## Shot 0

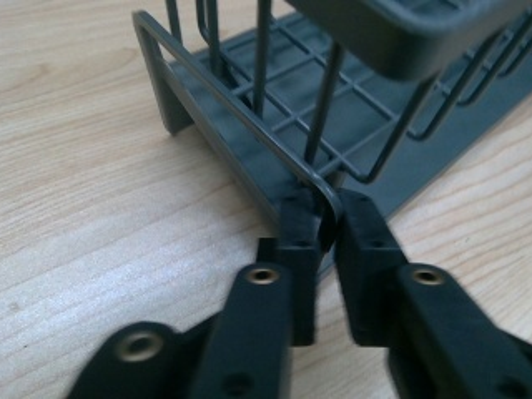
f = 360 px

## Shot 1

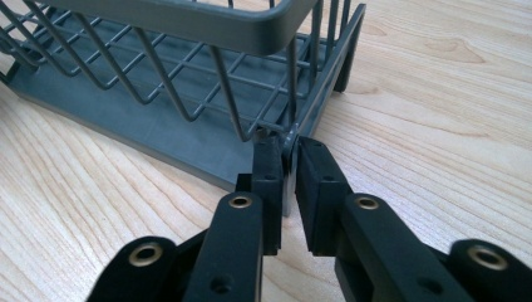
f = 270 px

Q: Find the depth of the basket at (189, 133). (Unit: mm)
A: 150 mm
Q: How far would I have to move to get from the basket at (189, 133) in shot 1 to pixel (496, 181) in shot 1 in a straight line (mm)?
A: 160 mm
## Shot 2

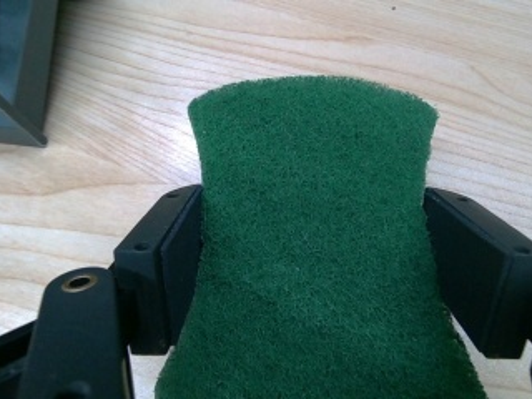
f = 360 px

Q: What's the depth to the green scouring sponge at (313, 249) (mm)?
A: 85 mm
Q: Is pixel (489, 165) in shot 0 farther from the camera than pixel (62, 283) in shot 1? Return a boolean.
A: true
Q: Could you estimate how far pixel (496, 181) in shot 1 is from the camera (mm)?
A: 136 mm
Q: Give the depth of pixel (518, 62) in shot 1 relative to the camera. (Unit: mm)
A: 178 mm
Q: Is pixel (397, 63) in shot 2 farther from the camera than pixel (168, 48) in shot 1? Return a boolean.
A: false
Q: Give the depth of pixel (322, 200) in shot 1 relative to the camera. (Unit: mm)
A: 74 mm
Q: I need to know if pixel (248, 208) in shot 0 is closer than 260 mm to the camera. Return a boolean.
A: true
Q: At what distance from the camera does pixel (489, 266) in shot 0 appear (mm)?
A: 141 mm
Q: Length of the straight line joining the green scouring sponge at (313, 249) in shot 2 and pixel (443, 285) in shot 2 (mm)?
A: 32 mm
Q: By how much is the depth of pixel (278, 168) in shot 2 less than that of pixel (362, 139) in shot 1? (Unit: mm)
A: 65 mm
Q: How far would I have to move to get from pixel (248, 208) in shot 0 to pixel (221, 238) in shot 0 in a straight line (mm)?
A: 17 mm
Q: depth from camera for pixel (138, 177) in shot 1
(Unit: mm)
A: 158 mm
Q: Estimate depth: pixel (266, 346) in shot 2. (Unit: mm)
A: 79 mm
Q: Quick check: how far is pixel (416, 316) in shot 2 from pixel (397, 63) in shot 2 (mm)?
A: 115 mm
